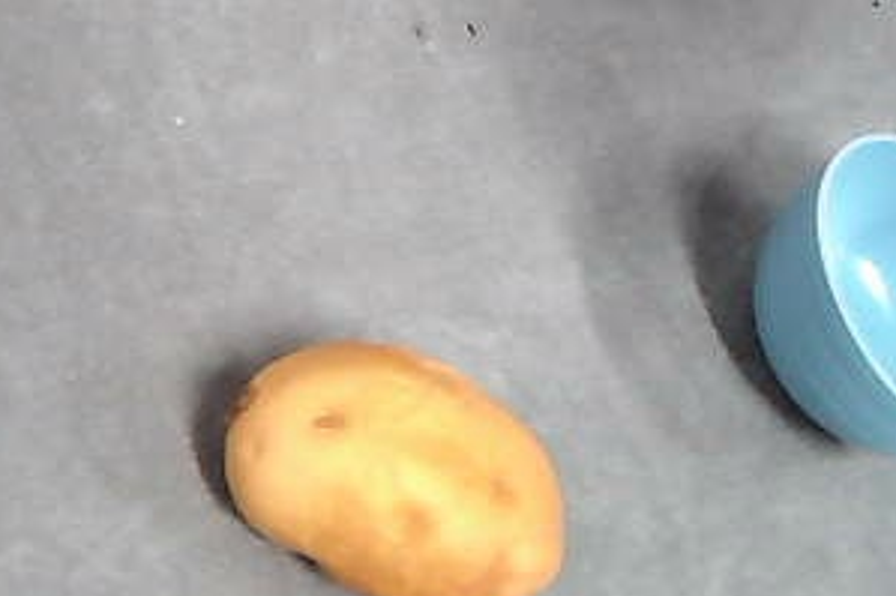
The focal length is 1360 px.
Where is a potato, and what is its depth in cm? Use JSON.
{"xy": [373, 456], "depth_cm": 34.2}
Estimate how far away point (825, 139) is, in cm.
56.3
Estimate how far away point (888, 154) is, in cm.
49.3
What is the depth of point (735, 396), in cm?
48.2
